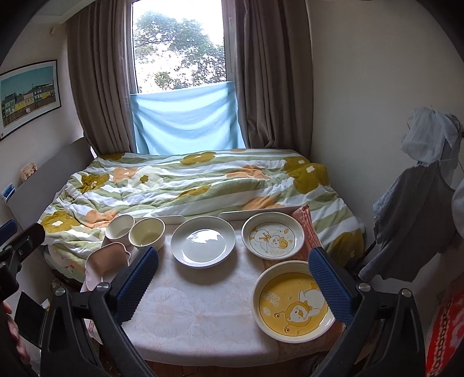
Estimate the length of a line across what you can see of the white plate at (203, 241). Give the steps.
True size ≈ 18.3 cm
Edge pixels: (170, 242), (235, 242)
Size in the image = 235 − 170 = 65 px
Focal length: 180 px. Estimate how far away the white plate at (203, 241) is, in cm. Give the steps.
Distance from the camera = focal length × true size ÷ size in the image = 180 × 18.3 ÷ 65 = 50.7 cm
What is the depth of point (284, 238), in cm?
48.6
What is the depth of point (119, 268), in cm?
40.5
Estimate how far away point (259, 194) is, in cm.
93.8
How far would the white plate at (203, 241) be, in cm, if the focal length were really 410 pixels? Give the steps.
Distance from the camera = focal length × true size ÷ size in the image = 410 × 18.3 ÷ 65 = 115.4 cm
